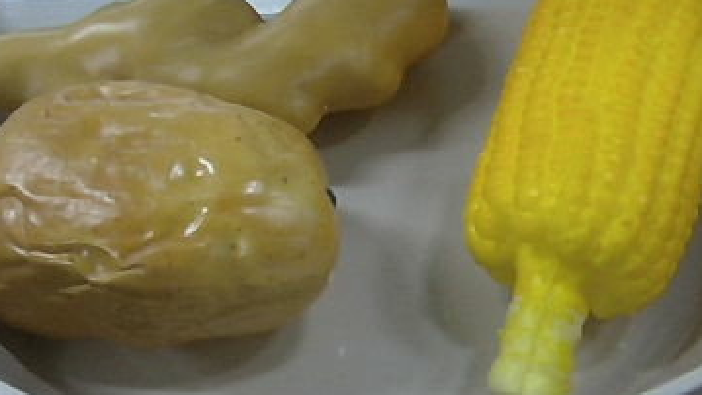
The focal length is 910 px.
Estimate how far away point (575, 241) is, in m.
0.188
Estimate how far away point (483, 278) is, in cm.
22.1
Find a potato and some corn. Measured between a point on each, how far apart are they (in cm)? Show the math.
Potato: at (139, 214), depth ~ 18.5 cm
Corn: at (591, 165), depth ~ 18.9 cm
Difference in the image plane ~ 9.4 cm
Depth difference = 18.9 - 18.5 = 0.4 cm
Total distance = sqrt(difference in the image plane**2 + depth difference**2) = sqrt(9.4**2 + 0.4**2) = 9.4 cm
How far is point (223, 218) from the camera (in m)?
0.187
